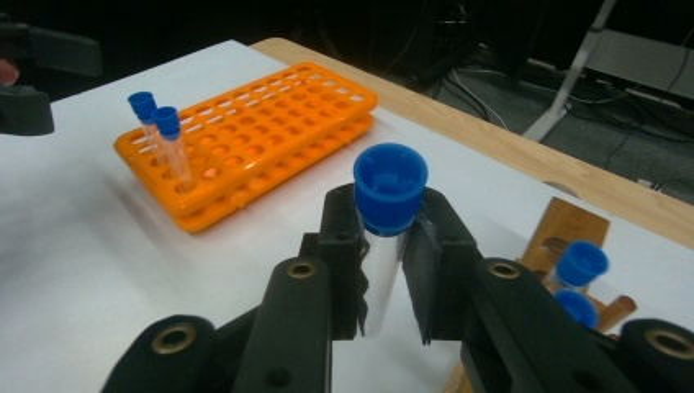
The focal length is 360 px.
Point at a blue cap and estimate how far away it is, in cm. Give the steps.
Pixel: (392, 172)
Edges: (391, 143), (391, 234)
Span in the image = 234 - 143 = 91 px
Real span ≈ 2.1 cm
Depth = focal length × real span / span in the image = 360 × 2.1 / 91 = 8.3 cm
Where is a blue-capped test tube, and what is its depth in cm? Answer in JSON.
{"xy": [164, 117], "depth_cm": 24.5}
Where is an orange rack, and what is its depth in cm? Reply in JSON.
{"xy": [270, 126], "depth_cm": 34.6}
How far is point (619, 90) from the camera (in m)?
1.734
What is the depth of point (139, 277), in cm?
28.1
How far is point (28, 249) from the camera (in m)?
0.298
